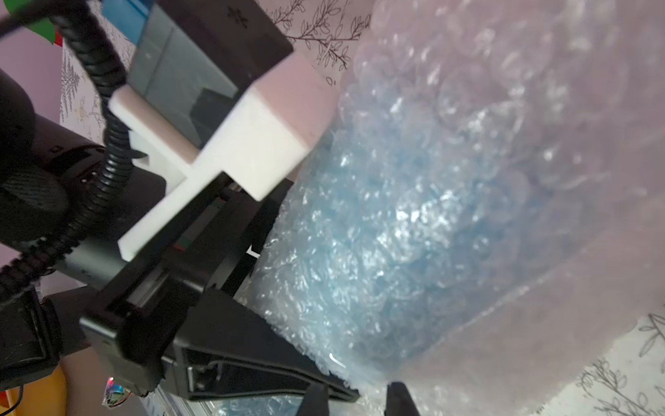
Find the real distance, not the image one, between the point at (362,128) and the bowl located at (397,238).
26 mm
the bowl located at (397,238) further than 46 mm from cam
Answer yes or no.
yes
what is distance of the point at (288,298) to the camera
106 mm
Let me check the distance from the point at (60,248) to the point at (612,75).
167 mm
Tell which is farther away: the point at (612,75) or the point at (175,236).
the point at (175,236)
